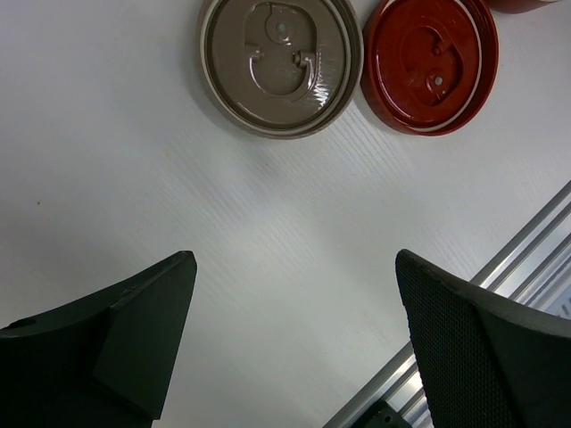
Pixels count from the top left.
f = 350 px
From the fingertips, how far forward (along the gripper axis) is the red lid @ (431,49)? I'd say 196 mm.
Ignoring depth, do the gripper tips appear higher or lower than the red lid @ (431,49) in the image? The gripper tips are lower in the image.
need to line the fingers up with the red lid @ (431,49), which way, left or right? The answer is right.
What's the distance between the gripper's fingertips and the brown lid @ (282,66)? 156 mm in a straight line.
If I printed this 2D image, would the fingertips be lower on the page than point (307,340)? No.
